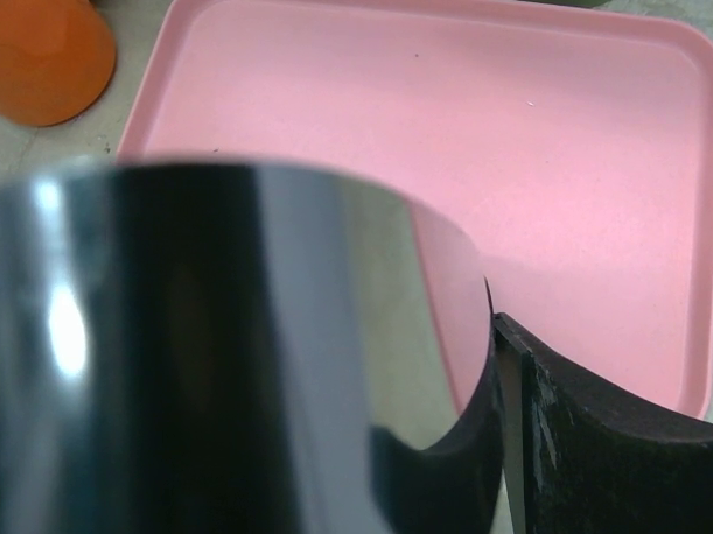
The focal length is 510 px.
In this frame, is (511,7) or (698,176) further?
(511,7)

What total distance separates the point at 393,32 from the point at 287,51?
0.062 meters

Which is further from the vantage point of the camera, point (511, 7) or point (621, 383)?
point (511, 7)

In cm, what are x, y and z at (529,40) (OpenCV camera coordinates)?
(9.5, -12.5, 27.1)

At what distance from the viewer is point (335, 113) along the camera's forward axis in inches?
11.03

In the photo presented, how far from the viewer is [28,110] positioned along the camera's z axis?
0.290m

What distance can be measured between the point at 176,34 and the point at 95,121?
0.069m

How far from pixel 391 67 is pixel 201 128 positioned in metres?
0.111

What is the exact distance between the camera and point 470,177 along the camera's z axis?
0.257 m

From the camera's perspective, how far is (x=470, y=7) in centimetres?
27.6

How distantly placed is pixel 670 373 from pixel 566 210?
0.296 ft

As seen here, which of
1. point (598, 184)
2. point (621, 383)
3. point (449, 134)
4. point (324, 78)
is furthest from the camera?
point (324, 78)

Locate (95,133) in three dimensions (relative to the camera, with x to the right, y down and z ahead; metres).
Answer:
(-0.149, -0.076, 0.305)

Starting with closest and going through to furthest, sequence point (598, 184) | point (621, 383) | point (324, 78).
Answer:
point (621, 383), point (598, 184), point (324, 78)

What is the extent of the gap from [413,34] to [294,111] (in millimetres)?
80

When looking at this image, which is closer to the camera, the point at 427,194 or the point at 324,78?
the point at 427,194

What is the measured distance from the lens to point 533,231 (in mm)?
244

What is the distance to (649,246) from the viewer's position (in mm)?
232

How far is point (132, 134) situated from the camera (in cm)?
29.3

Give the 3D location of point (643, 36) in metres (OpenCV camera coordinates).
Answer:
(0.154, -0.124, 0.257)

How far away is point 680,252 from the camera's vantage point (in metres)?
0.229

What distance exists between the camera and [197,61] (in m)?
0.304

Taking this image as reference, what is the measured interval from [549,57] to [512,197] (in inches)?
3.31
